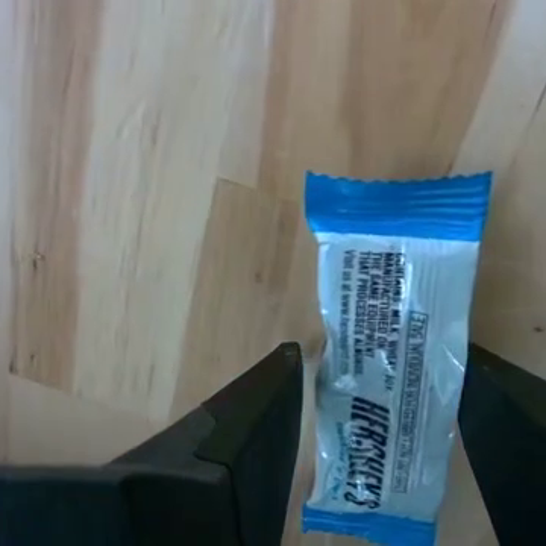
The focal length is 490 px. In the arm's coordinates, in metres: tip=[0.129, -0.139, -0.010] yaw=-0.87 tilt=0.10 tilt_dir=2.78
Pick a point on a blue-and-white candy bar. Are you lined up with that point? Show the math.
Blue-and-white candy bar: pixel (395, 364)
Going straight down, the gripper lands at: (380, 363)
Error right in the image: about 0.002 m
Error up in the image: about 0.007 m
Image right, in the arm's axes = (cos(yaw), sin(yaw)) = (cos(-0.87), sin(-0.87)) = (0.645, -0.764)
Image up, in the arm's axes = (-sin(yaw), cos(yaw)) = (0.764, 0.645)
Move = error right * image right + error up * image up = 0.002 * (0.645, -0.764) + 0.007 * (0.764, 0.645) = (0.007, 0.003) m
Goal = tip + move = (0.129, -0.139) + (0.007, 0.003) = (0.136, -0.136) m
Length of the move = sqrt(0.007^2 + 0.003^2) = 0.008 m
Lined up (within 0.02 m)? 0.008 < 0.02, so yes
